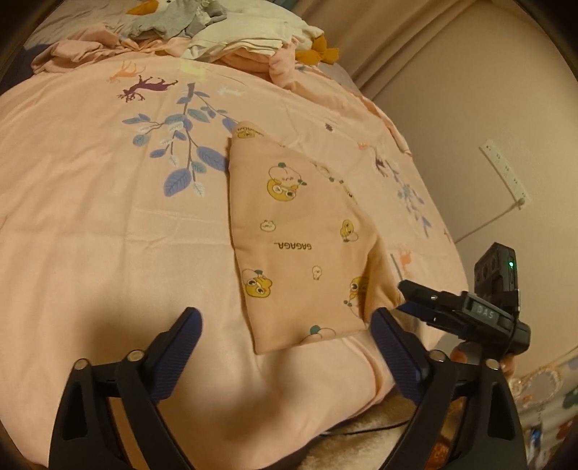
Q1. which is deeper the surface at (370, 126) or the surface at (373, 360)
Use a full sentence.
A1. In terms of distance to the camera, between the surface at (370, 126) and the surface at (373, 360) the larger belongs to the surface at (370, 126).

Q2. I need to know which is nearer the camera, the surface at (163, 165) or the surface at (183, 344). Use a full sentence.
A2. For the surface at (163, 165) versus the surface at (183, 344), closer to the camera is the surface at (183, 344).

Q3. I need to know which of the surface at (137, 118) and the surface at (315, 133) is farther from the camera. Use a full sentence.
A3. Between the surface at (137, 118) and the surface at (315, 133), the greater distance from the camera belongs to the surface at (315, 133).

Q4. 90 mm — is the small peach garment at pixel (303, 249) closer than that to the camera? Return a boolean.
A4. false

